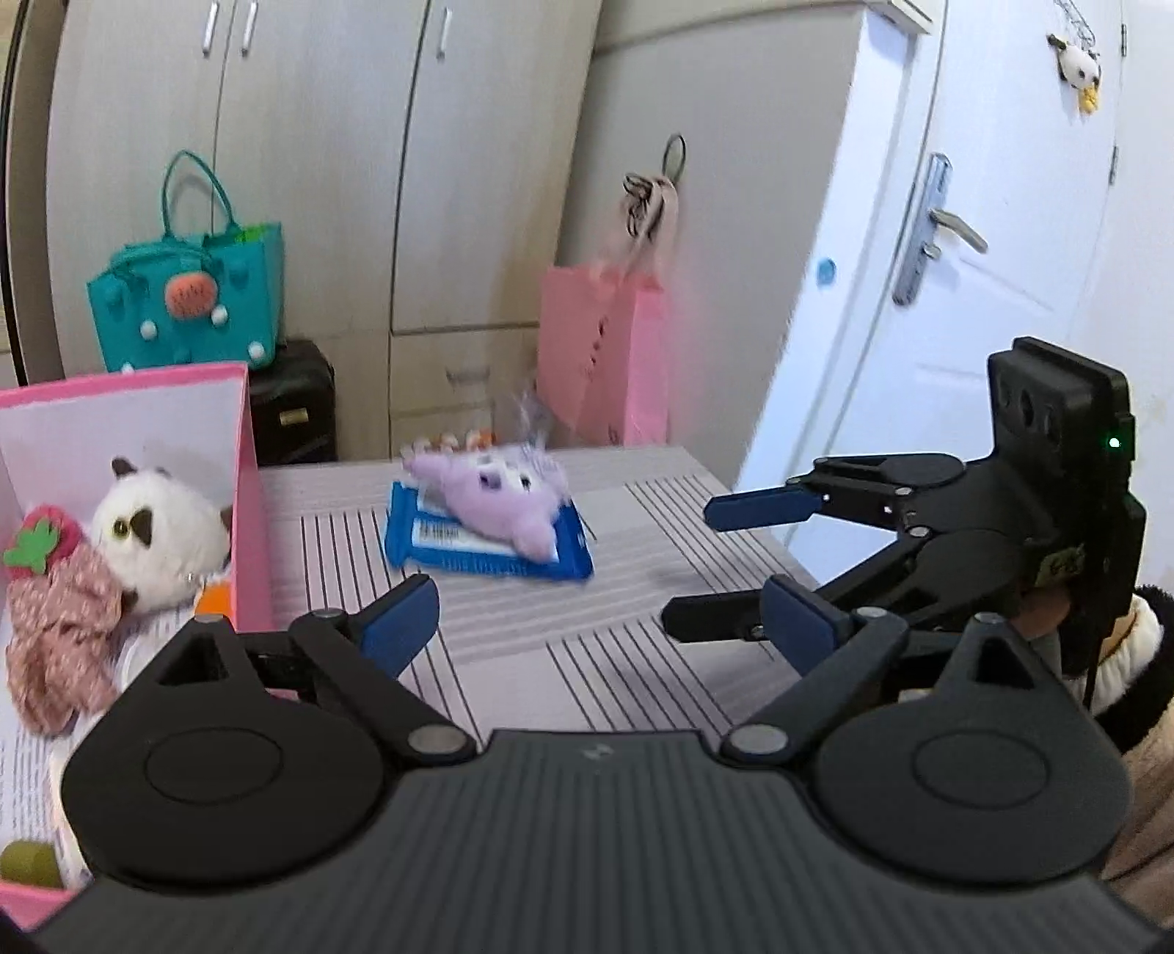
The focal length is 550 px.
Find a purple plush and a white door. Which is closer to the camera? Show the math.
Purple plush: pixel (500, 502), depth ≈ 31.7 cm
White door: pixel (991, 219), depth ≈ 63.1 cm
Compare the depths: 31.7 < 63.1
Closer: purple plush
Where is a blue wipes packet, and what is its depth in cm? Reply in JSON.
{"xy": [456, 546], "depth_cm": 31.6}
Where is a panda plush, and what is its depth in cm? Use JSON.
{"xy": [155, 528], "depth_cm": 20.9}
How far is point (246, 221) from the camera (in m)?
0.750
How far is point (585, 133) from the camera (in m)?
1.015
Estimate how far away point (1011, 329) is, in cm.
79.3
